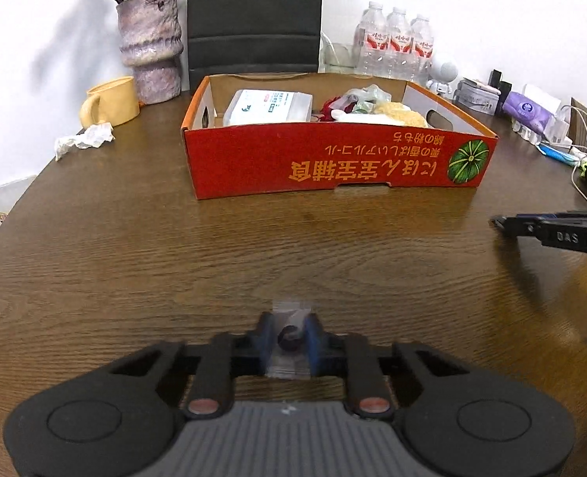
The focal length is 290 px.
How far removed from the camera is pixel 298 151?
0.784 feet

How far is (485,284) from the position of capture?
0.651 feet

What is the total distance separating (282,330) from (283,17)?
55.0 centimetres

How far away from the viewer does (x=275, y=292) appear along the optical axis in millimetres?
189

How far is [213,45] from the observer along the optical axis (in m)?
0.45

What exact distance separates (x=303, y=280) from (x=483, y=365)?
0.453 ft

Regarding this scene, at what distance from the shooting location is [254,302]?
18.3 cm

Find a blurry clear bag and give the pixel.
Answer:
(289, 341)

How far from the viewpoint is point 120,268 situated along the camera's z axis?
0.20 m

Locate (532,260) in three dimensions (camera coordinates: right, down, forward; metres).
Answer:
(0.239, 0.019, 0.220)

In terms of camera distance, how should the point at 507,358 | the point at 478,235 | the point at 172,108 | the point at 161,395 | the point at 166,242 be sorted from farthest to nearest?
the point at 172,108
the point at 478,235
the point at 166,242
the point at 507,358
the point at 161,395

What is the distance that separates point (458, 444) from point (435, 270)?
0.606 feet

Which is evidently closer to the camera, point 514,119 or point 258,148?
point 258,148

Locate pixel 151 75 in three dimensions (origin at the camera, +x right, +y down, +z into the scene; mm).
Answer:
(-280, -328, 468)

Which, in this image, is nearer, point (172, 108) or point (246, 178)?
point (246, 178)

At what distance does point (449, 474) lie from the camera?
3.3cm

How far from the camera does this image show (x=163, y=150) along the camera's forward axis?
1.116ft

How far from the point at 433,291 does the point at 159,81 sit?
589mm
